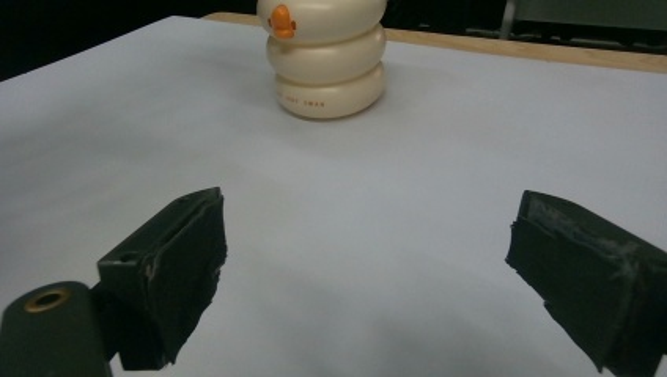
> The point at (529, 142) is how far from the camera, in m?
0.250 m.
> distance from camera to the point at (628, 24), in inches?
51.0 in.
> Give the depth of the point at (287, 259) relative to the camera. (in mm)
194 mm.
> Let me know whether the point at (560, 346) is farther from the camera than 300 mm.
No.
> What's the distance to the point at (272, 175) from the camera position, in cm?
25.1 cm.
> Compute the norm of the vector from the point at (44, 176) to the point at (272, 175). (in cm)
19.5 cm.
